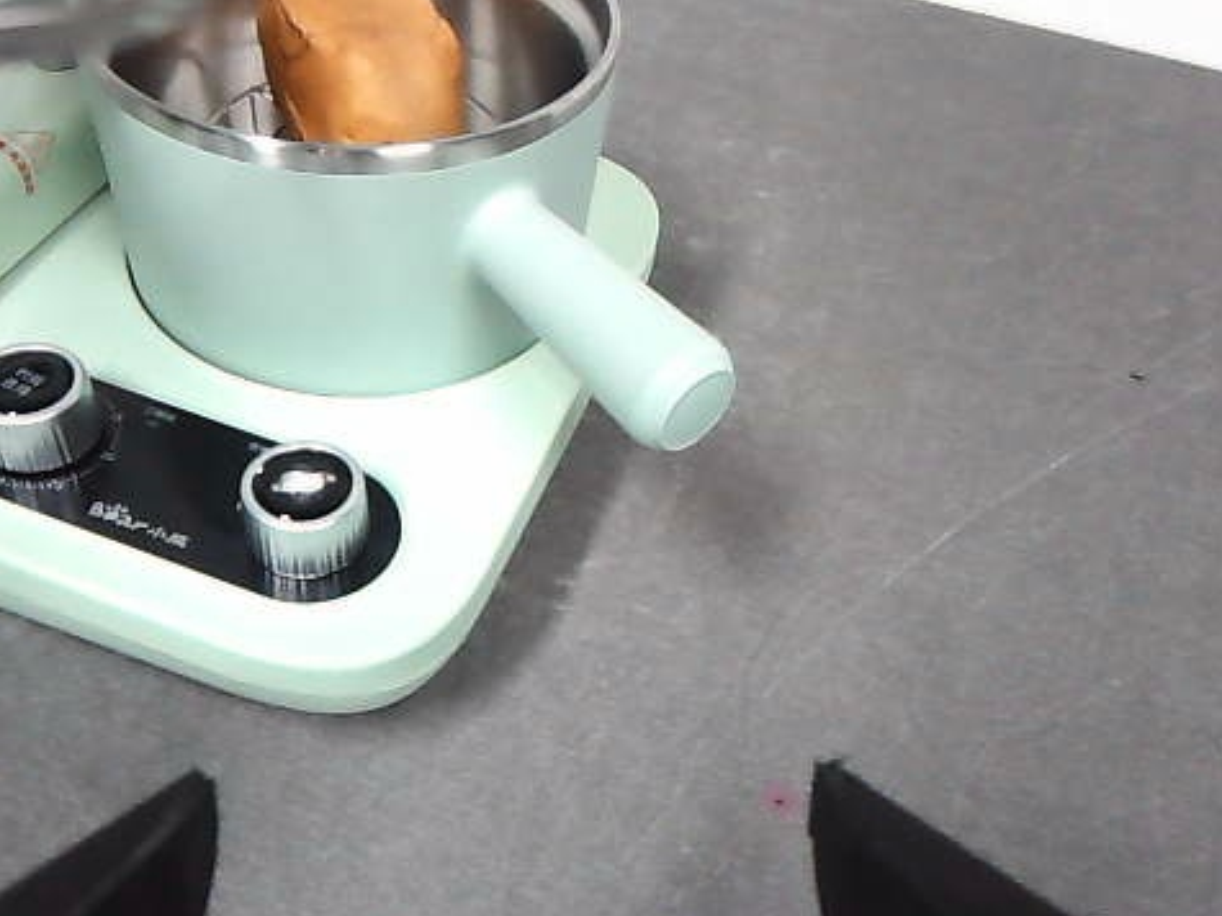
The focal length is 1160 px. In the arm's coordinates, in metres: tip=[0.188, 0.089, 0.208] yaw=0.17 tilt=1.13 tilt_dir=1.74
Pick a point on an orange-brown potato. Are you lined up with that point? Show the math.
Orange-brown potato: at (356, 52)
Going straight down, the gripper lands: below the image
Offset right in the image: about -0.047 m
Offset up in the image: about 0.269 m
Image right, in the arm's axes = (cos(yaw), sin(yaw)) = (cos(0.17), sin(0.17)) = (0.986, 0.169)
Image up, in the arm's axes = (-sin(yaw), cos(yaw)) = (-0.169, 0.986)
Move = offset right * image right + offset up * image up = -0.047 * (0.986, 0.169) + 0.269 * (-0.169, 0.986) = (-0.092, 0.257) m
Goal = tip + move = (0.188, 0.089) + (-0.092, 0.257) = (0.096, 0.346) m
Distance to move = sqrt((-0.092)^2 + 0.257^2) = 0.273 m
Lined up (within 0.02 m)? 0.273 >= 0.02, so no
